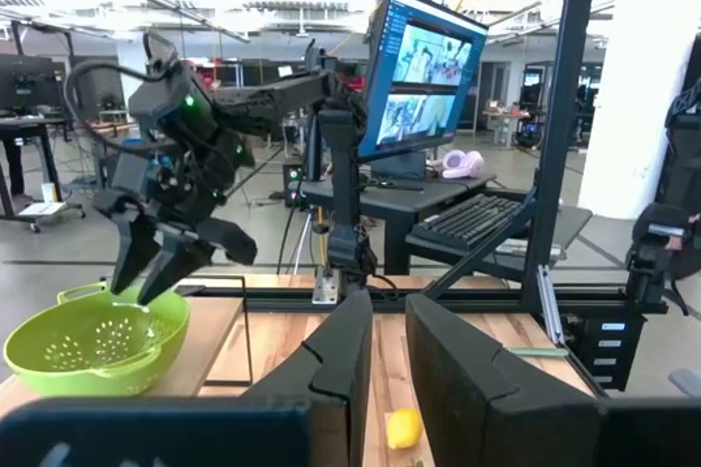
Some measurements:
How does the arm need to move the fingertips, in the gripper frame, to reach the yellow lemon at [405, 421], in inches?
1.9 inches to the right, 11.4 inches down and 10.4 inches forward from the fingertips.

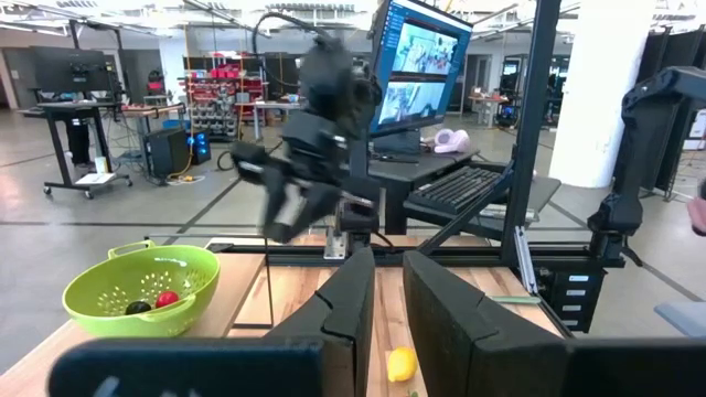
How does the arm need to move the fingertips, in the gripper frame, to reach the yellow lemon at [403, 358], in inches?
1.9 inches to the right, 11.4 inches down and 10.4 inches forward from the fingertips.

